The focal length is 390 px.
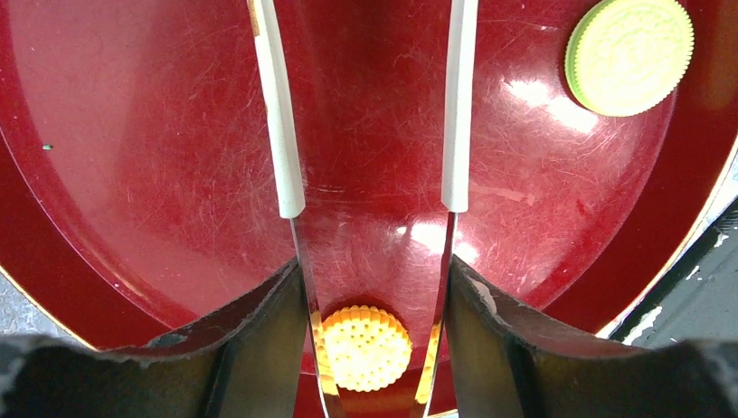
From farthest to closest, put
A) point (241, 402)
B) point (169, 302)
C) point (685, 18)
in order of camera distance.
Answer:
point (169, 302) → point (685, 18) → point (241, 402)

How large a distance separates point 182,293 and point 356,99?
127 mm

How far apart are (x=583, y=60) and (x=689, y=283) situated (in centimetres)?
13.2

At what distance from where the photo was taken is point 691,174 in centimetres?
15.3

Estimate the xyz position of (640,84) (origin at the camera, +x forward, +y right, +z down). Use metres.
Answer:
(0.144, 0.103, -0.047)

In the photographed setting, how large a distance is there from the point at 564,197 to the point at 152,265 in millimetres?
194

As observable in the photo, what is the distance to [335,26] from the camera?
149 millimetres

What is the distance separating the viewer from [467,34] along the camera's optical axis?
10.9cm

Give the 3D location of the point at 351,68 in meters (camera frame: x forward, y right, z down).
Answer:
(0.155, -0.007, -0.056)

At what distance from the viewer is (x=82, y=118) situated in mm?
165

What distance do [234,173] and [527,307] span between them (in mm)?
131

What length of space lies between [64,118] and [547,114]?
0.200m

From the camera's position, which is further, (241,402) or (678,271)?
(678,271)

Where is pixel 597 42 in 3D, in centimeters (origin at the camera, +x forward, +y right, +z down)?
(14.0, 8.4, -6.1)

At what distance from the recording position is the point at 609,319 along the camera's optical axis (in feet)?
0.555

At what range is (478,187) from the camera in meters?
0.170

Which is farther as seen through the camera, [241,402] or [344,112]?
[344,112]

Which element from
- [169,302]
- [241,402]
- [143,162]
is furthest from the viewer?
[169,302]

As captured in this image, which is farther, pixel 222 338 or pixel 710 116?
pixel 710 116

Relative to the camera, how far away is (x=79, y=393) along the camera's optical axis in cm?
3.9

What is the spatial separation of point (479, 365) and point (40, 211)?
198 mm

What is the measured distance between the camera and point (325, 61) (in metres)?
0.154

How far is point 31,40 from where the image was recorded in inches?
6.03
